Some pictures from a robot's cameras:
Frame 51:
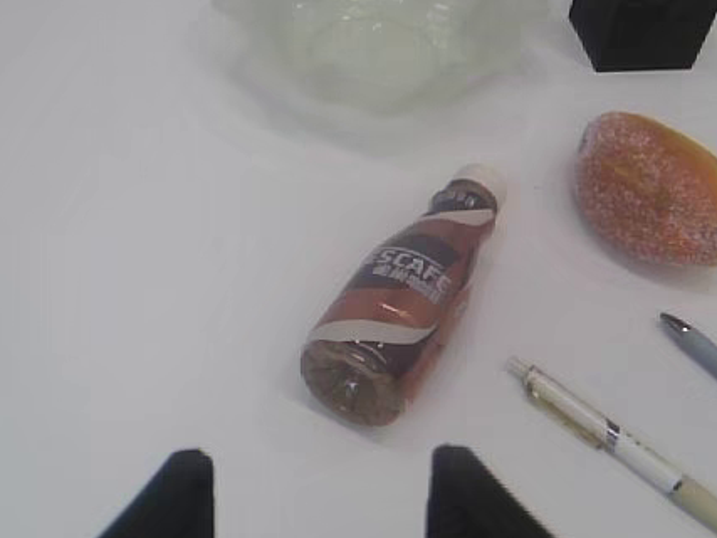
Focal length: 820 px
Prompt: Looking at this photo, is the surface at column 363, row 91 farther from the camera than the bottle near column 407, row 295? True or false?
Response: True

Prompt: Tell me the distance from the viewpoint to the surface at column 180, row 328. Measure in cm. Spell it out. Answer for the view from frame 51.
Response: Forty-four centimetres

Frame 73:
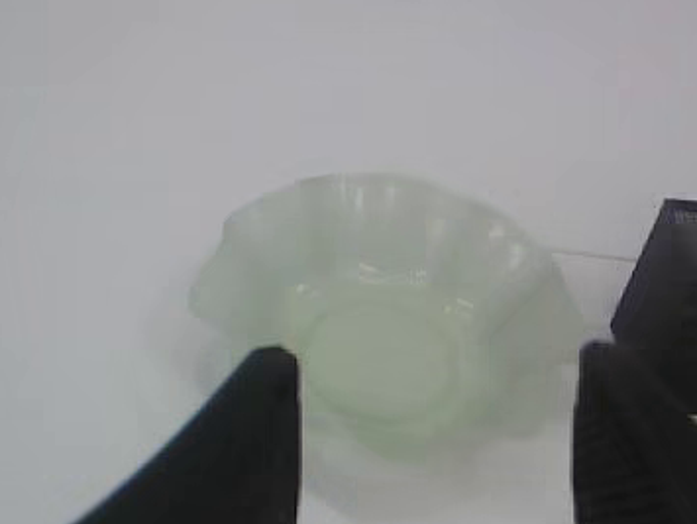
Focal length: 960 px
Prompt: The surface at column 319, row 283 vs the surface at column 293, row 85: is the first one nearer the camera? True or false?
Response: True

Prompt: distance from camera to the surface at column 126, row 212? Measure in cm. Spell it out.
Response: Sixty-four centimetres

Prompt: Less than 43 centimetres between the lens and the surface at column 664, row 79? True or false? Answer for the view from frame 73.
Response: False

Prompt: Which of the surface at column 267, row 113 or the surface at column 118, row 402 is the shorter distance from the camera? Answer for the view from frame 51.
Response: The surface at column 118, row 402

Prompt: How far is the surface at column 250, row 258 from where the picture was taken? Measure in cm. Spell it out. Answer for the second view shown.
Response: Fifty-seven centimetres

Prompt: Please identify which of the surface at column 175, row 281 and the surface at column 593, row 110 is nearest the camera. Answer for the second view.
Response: The surface at column 175, row 281

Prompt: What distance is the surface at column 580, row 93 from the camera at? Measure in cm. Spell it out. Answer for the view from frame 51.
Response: Fifty-nine centimetres

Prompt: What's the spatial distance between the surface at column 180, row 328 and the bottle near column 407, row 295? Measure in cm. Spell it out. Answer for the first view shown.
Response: Thirteen centimetres

